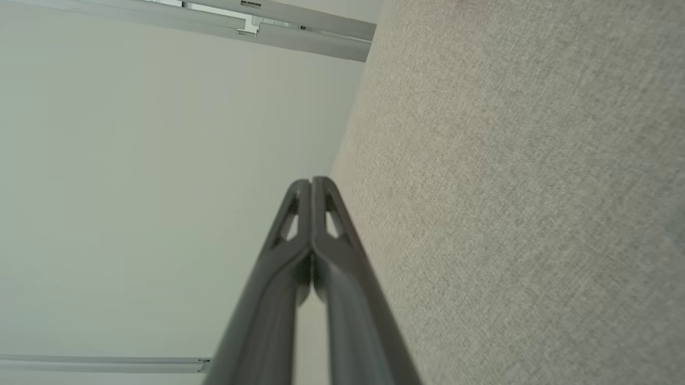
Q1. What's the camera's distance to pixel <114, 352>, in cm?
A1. around 105.0 centimeters

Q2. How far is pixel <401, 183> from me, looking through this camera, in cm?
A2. around 28.3 centimeters

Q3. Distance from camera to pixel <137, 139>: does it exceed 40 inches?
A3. no

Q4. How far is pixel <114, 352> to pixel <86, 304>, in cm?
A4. around 20.4 centimeters

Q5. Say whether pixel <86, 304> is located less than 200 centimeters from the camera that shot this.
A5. yes

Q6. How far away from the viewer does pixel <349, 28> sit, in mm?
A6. around 699 millimeters

